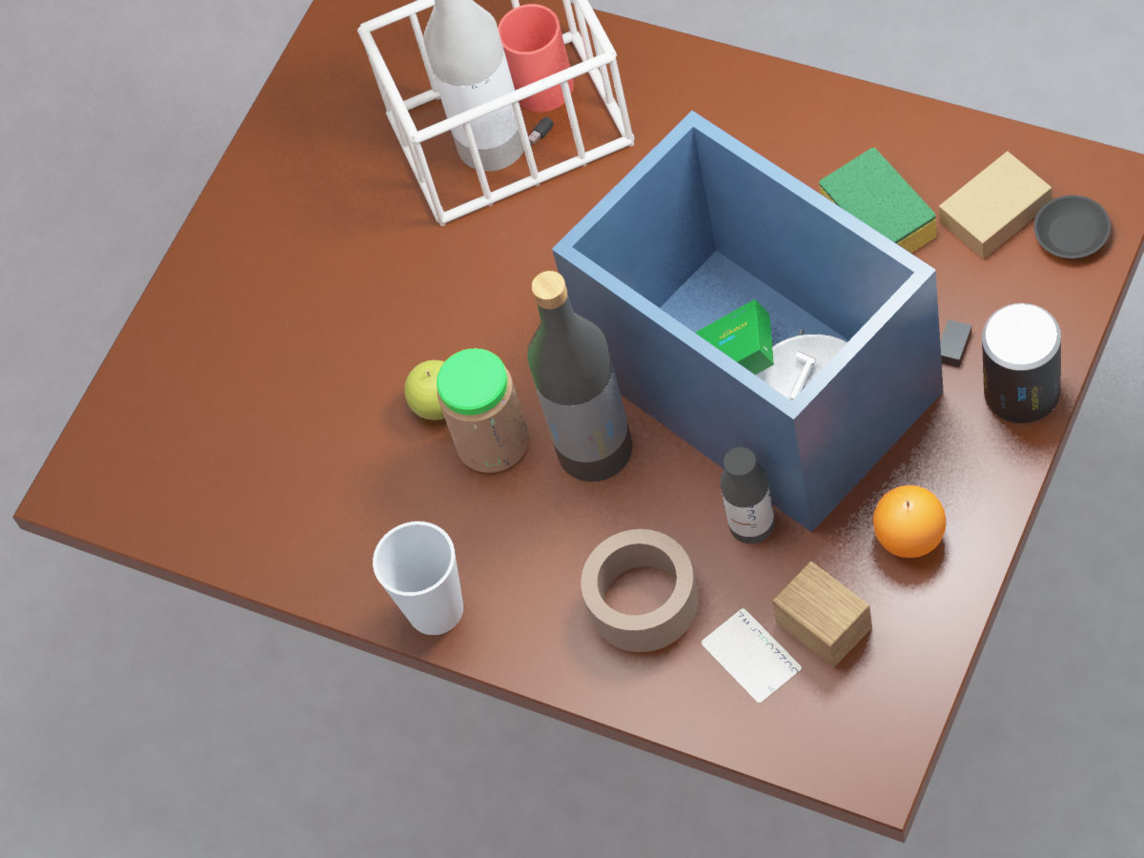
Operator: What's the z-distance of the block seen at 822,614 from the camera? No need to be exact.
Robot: 9 feet
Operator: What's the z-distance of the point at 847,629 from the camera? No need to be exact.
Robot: 8 feet
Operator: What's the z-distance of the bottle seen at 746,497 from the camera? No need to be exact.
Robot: 9 feet
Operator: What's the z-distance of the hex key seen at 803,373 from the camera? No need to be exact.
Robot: 9 feet
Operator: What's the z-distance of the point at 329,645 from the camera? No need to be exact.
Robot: 12 feet
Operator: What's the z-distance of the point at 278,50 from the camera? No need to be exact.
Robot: 13 feet
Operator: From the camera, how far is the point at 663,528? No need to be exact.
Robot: 9 feet
